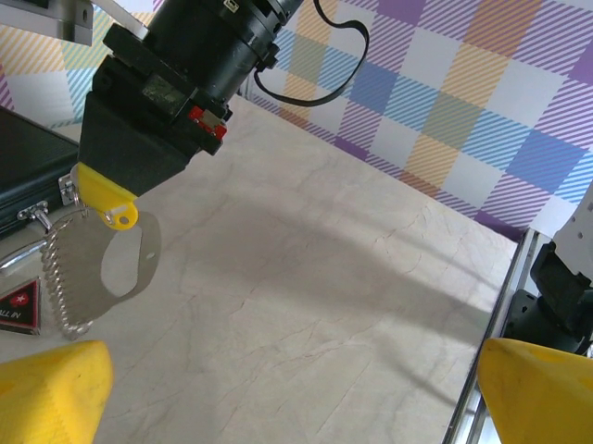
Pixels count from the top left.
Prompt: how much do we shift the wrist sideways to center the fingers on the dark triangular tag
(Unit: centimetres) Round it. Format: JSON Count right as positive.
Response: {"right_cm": -26}

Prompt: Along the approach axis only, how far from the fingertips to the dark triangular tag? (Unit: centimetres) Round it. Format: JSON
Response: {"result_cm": 21}

